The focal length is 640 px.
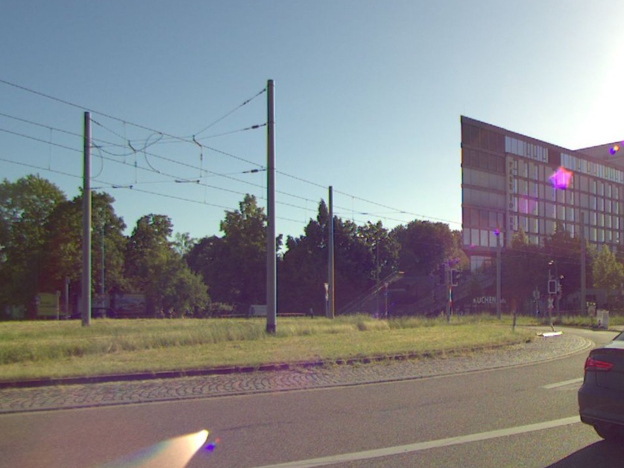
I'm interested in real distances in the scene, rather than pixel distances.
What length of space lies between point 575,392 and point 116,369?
807cm

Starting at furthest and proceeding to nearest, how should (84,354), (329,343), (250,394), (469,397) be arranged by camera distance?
(329,343)
(84,354)
(250,394)
(469,397)

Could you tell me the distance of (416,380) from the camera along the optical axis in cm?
1012

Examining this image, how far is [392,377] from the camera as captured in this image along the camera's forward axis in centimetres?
1064

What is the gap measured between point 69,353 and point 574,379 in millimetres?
11491

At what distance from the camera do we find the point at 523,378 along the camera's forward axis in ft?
33.6

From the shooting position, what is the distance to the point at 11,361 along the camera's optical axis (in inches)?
513

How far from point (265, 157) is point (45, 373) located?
13531 mm

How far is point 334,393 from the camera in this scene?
29.3 feet

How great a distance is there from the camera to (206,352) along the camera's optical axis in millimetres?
12879

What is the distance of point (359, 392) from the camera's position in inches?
356

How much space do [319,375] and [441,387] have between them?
220 cm

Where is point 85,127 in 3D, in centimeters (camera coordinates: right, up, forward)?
(-889, 403, 2788)

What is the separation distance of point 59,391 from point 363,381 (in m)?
4.31

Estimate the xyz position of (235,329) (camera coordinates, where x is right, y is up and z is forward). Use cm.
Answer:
(-240, -296, 2097)

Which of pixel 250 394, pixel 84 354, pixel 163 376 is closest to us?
pixel 250 394

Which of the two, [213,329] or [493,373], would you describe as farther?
[213,329]

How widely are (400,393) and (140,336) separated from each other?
34.6 feet

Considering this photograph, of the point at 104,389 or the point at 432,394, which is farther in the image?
the point at 104,389

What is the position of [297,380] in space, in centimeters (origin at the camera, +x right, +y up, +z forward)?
(-22, -227, 1032)

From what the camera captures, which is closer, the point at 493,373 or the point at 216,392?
the point at 216,392

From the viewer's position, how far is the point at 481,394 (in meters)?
8.71

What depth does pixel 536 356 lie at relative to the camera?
1383 cm
